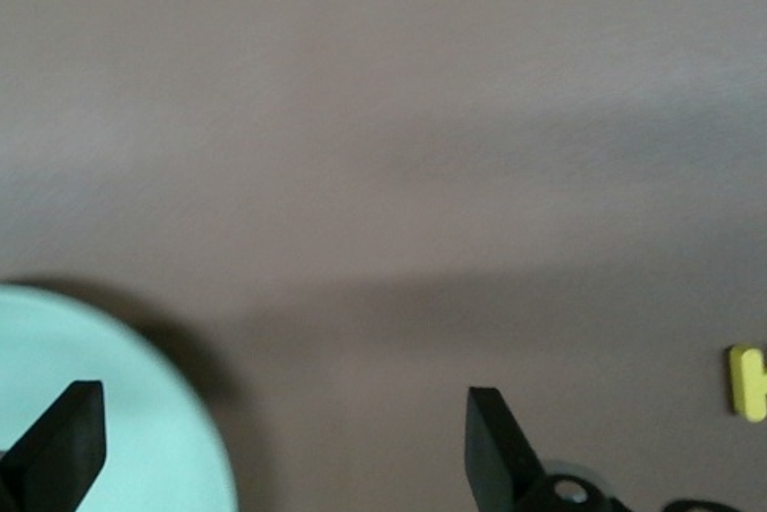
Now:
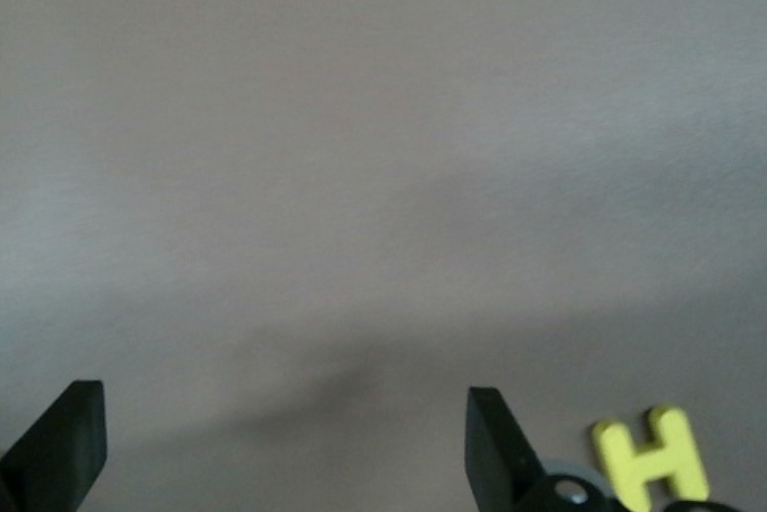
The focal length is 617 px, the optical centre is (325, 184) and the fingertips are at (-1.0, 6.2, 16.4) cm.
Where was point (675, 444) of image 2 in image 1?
out of view
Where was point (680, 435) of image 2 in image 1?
out of view
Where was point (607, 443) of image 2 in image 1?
[742, 361]
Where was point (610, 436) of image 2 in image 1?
[747, 357]
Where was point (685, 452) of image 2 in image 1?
out of view
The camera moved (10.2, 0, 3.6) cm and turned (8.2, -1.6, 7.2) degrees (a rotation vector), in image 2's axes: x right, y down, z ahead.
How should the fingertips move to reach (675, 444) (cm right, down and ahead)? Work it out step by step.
Same point in image 1: out of view, so can't triangulate
Estimated depth ≈ 20.8 cm
Right of the camera ≈ 12.0 cm
Down from the camera ≈ 8.9 cm
From the fingertips = (right, down, depth) - fingertips = (12.0, 8.9, 20.8) - (-1.0, 6.2, 16.4) = (13.0, 2.7, 4.4) cm
Between the fingers? no
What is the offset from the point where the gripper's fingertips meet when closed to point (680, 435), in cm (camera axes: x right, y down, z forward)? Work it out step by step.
Same point in image 1: out of view, so can't triangulate
Estimated depth ≈ 20.8 cm
Right of the camera ≈ 12.1 cm
Down from the camera ≈ 8.6 cm
From the fingertips = (right, down, depth) - fingertips = (12.1, 8.6, 20.8) - (-1.0, 6.2, 16.4) = (13.1, 2.4, 4.4) cm
Between the fingers? no
